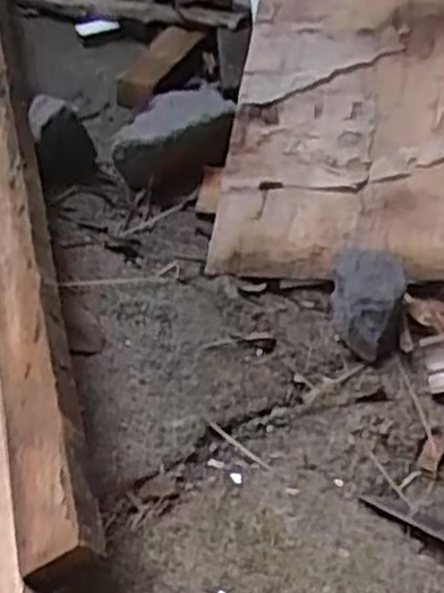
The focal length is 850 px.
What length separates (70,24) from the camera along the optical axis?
1.49 m

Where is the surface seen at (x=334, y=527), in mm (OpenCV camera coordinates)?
(105, 213, 777)

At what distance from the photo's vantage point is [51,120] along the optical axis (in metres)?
1.12

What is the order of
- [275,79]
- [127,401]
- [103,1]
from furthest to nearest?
[103,1]
[275,79]
[127,401]

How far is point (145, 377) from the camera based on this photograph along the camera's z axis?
924 mm

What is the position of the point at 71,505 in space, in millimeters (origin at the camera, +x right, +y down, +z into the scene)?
(-113, 156, 623)

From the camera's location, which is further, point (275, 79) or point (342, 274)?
point (275, 79)

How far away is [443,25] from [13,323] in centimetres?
69.9

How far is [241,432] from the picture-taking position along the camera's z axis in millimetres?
879

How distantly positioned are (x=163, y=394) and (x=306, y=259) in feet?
0.86

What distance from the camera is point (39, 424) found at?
27.48 inches

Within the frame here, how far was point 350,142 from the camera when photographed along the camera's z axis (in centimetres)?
112.4

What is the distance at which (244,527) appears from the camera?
0.77 metres

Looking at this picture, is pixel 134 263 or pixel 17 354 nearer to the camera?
pixel 17 354

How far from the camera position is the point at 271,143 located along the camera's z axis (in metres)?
1.14

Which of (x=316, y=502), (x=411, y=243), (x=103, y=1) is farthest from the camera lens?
(x=103, y=1)

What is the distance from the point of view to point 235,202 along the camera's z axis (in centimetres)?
110.6

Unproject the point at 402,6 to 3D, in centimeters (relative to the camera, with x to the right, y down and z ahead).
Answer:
(23.2, -37.2, 123.1)

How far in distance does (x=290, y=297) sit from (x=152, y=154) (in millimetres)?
273

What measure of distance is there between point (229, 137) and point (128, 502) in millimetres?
543

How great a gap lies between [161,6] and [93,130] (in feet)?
0.88

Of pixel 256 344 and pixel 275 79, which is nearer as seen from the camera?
pixel 256 344

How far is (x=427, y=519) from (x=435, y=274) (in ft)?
1.05
